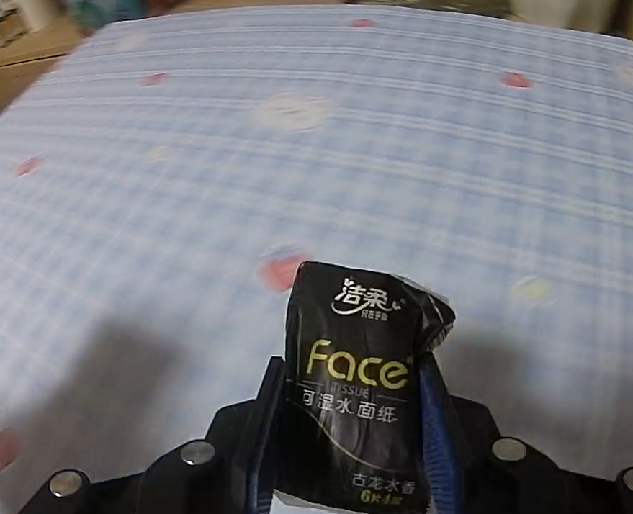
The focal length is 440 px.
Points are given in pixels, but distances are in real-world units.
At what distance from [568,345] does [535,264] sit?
5.0 cm

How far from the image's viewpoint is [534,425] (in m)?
0.167

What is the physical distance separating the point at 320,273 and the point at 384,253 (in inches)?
4.73

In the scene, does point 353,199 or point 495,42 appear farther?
point 495,42

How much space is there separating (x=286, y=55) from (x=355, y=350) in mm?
364

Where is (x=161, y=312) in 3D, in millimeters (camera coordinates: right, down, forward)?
(-87, 31, 238)

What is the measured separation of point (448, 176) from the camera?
264mm

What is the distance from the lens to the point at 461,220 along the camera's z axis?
242 mm

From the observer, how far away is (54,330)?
0.243 metres

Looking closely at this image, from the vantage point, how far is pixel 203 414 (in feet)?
0.648

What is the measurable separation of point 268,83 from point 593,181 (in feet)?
0.897

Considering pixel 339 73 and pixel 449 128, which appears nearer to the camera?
pixel 449 128

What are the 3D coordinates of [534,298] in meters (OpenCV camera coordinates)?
(0.110, 0.021, 0.204)

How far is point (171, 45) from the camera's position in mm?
475

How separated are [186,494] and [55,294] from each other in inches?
9.79

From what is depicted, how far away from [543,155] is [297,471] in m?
0.257

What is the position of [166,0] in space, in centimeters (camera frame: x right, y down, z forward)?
(-27.7, -45.7, 66.8)

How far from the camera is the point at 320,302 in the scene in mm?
117

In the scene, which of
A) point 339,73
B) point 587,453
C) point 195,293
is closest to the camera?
point 587,453

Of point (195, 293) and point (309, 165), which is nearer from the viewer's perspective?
point (195, 293)

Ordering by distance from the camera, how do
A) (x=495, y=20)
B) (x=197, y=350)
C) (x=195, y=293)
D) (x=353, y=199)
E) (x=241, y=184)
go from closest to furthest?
(x=197, y=350), (x=195, y=293), (x=353, y=199), (x=241, y=184), (x=495, y=20)

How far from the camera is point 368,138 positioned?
0.298m

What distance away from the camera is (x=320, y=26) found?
431 millimetres
